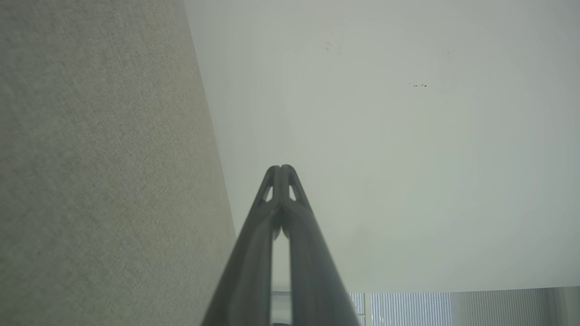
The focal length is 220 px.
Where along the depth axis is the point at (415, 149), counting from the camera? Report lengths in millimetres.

roughly 557 mm

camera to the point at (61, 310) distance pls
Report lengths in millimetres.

roughly 125 mm

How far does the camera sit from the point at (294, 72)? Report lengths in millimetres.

roughly 494 mm

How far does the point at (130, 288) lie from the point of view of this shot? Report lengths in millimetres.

roughly 179 mm

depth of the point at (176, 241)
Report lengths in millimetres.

roughly 244 mm

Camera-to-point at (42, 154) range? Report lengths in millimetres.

roughly 113 mm

